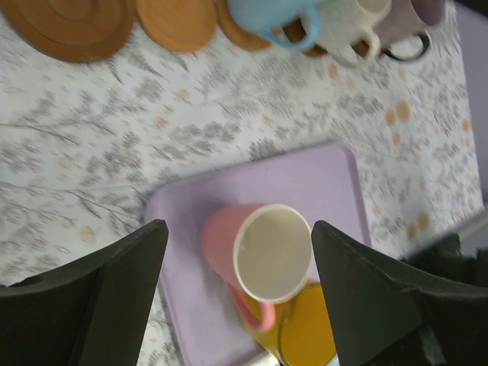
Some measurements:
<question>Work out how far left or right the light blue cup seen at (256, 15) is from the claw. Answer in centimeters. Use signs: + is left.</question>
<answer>-1.6</answer>
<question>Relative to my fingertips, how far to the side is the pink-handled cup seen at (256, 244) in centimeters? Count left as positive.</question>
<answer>-1.6</answer>
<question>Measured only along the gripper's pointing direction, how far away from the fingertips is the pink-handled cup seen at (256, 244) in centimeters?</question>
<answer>7.9</answer>
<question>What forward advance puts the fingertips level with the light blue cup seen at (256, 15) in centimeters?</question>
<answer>25.5</answer>
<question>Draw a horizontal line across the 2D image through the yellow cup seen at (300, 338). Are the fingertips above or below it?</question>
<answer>Above.</answer>
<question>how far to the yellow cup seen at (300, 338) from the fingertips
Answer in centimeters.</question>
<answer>24.2</answer>
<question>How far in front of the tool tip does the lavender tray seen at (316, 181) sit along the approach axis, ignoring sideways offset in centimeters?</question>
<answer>18.5</answer>
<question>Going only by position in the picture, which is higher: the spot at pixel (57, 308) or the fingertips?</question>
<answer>The fingertips.</answer>
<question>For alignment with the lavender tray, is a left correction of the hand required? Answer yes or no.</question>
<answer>No.</answer>
